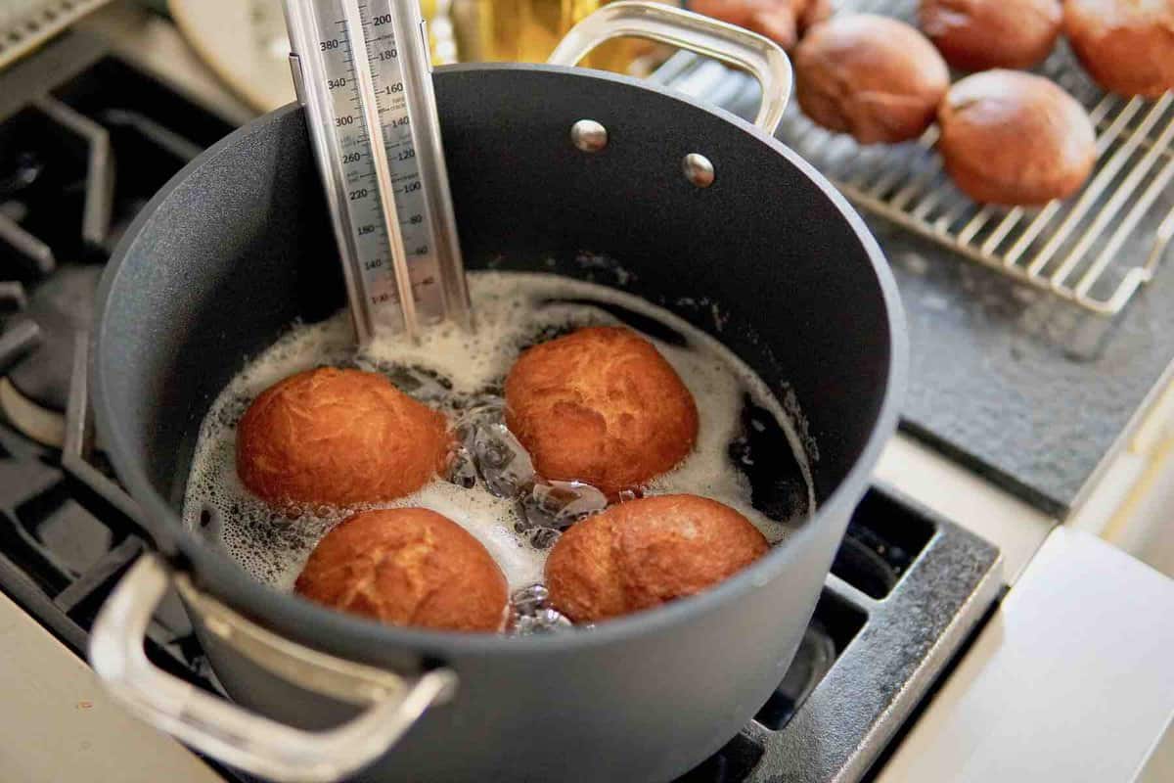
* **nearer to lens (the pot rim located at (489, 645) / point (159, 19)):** the pot rim located at (489, 645)
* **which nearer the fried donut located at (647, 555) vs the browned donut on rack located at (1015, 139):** the fried donut
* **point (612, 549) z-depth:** 58cm
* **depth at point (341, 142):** 62cm
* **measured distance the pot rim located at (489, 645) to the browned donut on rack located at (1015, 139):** 40cm
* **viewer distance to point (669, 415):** 65cm
